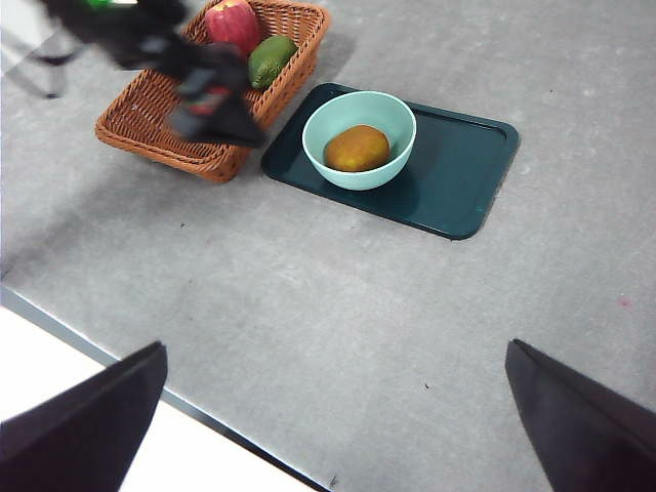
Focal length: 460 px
If the goal is to get the tray seen at (443, 192) nearer the photo's vertical midline, should I tap its right or left side? right
Trimming one side off the image so that the part of the tray seen at (443, 192) is cut out, which side goes, the right or left? right
